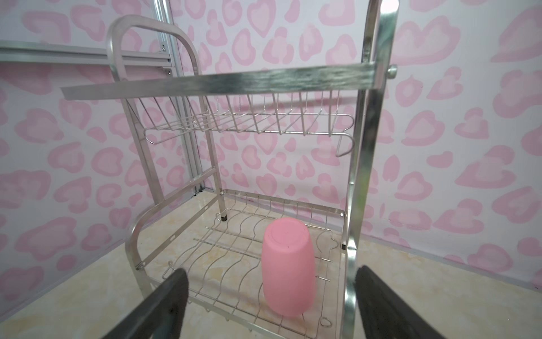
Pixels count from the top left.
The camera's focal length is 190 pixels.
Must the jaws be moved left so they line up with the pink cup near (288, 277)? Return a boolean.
false
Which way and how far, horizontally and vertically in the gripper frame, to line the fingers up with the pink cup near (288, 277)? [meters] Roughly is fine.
right: 0.03 m, down: 0.12 m
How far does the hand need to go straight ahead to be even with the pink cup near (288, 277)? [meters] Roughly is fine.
approximately 0.09 m
